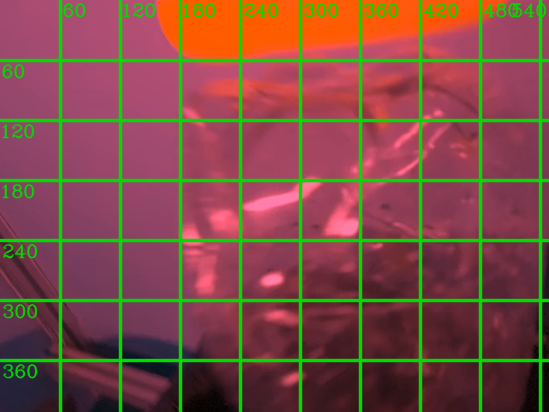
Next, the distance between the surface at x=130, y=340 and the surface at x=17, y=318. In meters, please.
0.173
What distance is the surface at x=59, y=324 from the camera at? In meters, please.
0.835
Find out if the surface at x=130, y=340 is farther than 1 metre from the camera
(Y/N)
N
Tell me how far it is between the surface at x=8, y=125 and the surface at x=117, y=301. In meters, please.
0.254
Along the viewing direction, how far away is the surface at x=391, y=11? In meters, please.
0.288
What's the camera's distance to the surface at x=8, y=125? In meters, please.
0.569
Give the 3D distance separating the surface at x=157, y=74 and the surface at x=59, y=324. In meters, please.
0.540
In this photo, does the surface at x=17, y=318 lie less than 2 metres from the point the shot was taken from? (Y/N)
Y
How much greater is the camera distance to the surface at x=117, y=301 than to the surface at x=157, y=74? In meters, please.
0.308
